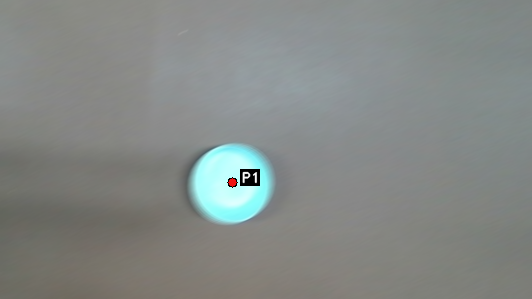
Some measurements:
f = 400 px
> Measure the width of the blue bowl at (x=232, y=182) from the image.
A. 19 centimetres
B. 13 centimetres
B
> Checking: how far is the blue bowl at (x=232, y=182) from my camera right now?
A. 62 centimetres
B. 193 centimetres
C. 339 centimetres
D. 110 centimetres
A
